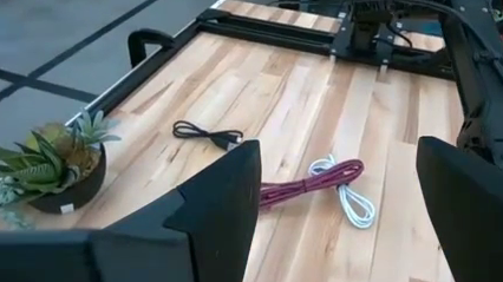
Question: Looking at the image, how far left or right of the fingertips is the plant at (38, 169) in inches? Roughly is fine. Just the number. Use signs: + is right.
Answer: -11

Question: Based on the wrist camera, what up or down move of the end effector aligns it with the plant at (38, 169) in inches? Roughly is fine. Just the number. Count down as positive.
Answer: 6

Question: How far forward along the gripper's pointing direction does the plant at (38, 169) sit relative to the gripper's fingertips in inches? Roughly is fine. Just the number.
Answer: 10

